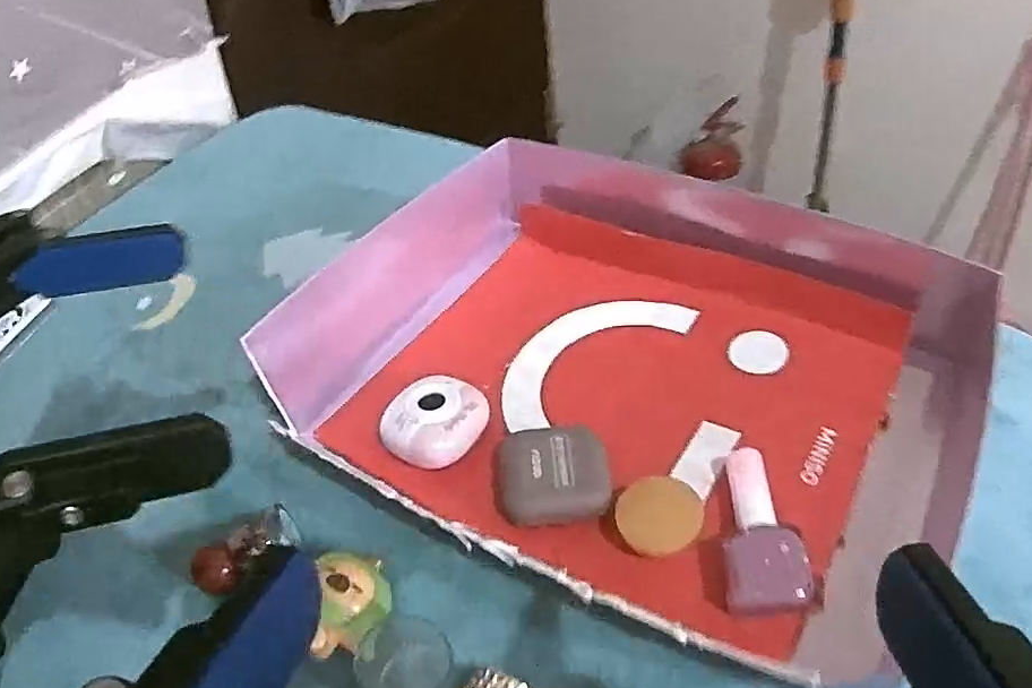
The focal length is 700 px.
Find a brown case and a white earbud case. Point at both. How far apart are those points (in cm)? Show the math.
Brown case: at (552, 475), depth ≈ 30.6 cm
White earbud case: at (433, 424), depth ≈ 31.9 cm
Difference across the image ≈ 6.0 cm
Depth difference = 31.9 − 30.6 = 1.3 cm
Total distance = √(difference across the image² + depth difference²) = √(6.0² + 1.3²) = 6.1 cm
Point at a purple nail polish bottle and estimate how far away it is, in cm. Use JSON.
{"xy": [765, 555], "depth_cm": 27.1}
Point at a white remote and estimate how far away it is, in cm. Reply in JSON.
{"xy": [9, 334], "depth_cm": 41.6}
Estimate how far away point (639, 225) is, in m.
0.42
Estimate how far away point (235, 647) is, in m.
0.08
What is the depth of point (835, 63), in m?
1.04
